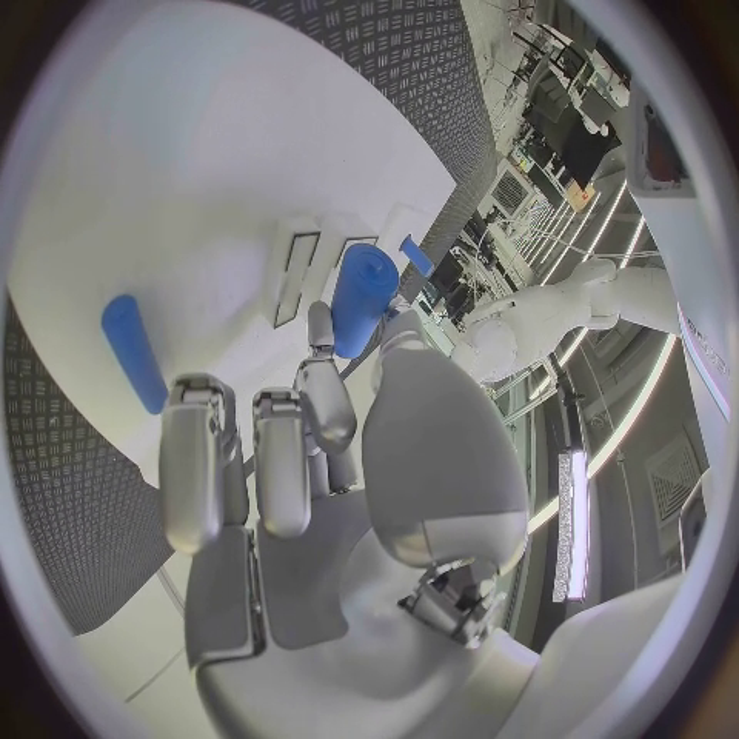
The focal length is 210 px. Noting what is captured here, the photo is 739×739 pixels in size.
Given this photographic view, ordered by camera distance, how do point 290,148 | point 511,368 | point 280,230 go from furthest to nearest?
point 511,368 → point 280,230 → point 290,148

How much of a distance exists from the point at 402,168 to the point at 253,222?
12.0 cm

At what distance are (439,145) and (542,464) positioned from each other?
2.654 metres

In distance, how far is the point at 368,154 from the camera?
98 millimetres

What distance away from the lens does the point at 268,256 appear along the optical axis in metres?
0.097

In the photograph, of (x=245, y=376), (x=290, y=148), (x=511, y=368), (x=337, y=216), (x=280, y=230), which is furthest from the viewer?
(x=511, y=368)

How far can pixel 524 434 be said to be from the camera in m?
1.974

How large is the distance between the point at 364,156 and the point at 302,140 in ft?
0.150

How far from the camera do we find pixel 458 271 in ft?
5.365

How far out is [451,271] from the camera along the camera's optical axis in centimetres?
166.2

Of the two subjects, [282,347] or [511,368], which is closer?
[282,347]

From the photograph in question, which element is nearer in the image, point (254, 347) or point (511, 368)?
point (254, 347)

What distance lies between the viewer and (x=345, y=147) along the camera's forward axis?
0.083 m

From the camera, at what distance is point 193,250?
0.197 feet

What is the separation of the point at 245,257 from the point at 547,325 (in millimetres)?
436

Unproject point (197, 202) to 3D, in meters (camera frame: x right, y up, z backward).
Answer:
(-0.058, 0.047, -0.050)

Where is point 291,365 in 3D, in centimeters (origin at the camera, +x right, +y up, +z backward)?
(-7.8, 0.2, -22.1)

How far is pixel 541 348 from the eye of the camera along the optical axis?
0.287 m

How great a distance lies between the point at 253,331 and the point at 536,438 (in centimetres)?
279.8

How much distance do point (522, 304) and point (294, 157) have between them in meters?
0.395

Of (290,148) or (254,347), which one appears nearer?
(290,148)

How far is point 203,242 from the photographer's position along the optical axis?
6.2 centimetres

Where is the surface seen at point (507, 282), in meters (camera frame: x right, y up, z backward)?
(0.551, 0.262, -0.649)
